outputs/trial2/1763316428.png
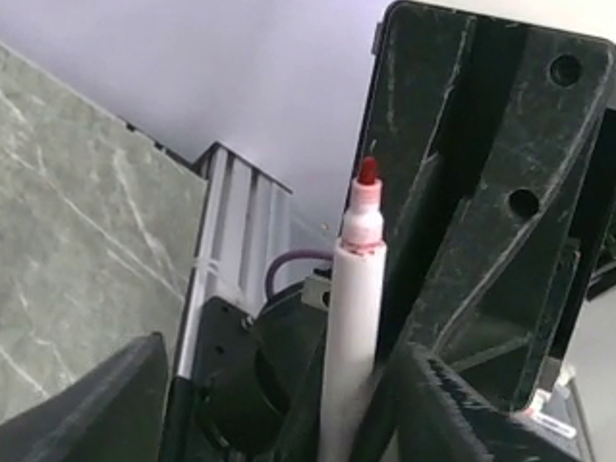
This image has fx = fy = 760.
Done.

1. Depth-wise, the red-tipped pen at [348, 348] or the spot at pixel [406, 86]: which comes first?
the red-tipped pen at [348, 348]
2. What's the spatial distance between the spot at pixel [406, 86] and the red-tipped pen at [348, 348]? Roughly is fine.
0.07 m
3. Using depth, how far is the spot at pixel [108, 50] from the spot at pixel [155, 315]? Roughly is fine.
0.26 m
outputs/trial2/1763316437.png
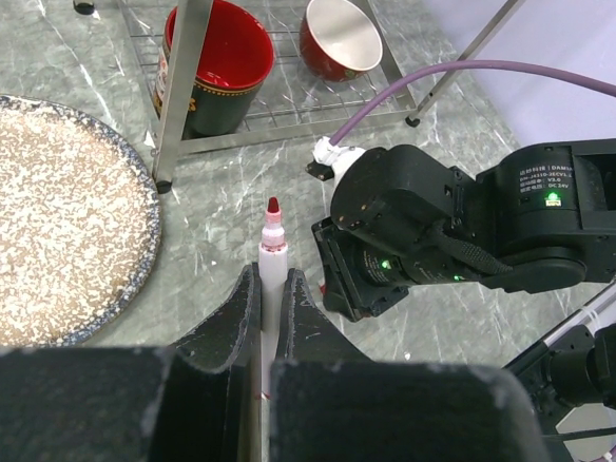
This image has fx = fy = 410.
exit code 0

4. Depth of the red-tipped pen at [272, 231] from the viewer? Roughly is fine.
0.12 m
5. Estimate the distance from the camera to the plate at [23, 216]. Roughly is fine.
0.38 m
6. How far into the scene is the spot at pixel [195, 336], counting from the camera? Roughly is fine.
0.08 m
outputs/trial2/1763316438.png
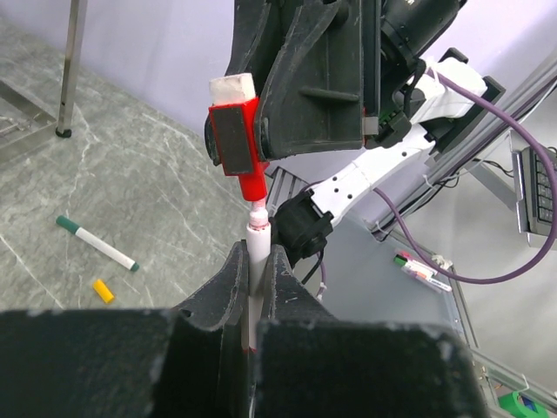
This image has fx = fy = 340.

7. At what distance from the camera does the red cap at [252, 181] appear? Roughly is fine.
0.11 m
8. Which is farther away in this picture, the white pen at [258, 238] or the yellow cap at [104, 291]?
the yellow cap
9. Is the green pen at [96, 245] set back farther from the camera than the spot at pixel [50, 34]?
nope
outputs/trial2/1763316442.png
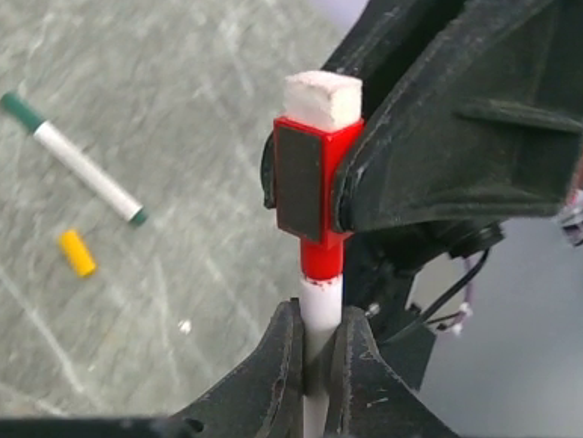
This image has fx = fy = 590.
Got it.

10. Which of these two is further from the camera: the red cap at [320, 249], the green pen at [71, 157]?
the green pen
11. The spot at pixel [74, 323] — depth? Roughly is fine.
0.38 m
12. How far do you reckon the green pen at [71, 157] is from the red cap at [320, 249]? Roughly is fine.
0.35 m
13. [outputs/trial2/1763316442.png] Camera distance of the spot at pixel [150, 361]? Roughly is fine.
0.39 m
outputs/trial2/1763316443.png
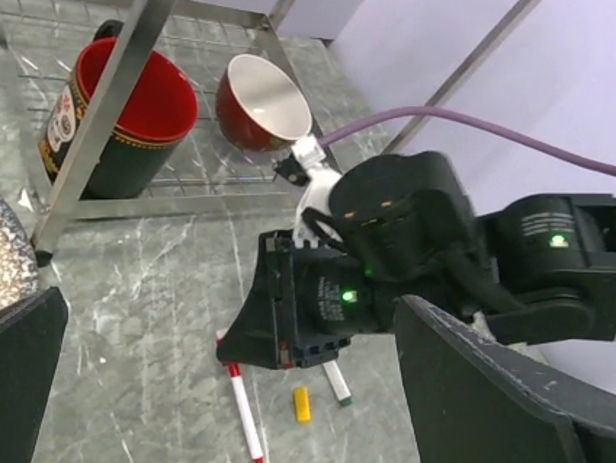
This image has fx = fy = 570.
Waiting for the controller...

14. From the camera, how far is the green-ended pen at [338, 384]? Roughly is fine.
0.56 m
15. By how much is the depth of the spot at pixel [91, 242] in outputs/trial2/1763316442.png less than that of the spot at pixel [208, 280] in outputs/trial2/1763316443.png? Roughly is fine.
0.14 m
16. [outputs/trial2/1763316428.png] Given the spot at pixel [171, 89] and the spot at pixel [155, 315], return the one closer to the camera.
the spot at pixel [155, 315]
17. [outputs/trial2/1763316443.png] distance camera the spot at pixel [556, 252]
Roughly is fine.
0.32 m
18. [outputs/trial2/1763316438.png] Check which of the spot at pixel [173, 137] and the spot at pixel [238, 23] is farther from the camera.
the spot at pixel [173, 137]
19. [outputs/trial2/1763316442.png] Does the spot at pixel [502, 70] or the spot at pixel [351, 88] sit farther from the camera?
the spot at pixel [502, 70]
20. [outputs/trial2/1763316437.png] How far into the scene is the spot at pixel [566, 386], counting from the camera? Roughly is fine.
0.51 m
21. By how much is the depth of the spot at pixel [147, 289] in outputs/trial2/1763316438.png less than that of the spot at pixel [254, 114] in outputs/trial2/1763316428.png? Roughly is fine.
0.25 m
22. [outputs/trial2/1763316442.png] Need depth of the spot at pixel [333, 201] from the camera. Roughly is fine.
0.11 m
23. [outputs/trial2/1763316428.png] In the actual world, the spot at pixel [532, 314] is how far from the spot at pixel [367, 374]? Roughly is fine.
0.06 m
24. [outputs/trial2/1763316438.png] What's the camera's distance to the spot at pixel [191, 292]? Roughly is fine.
0.49 m
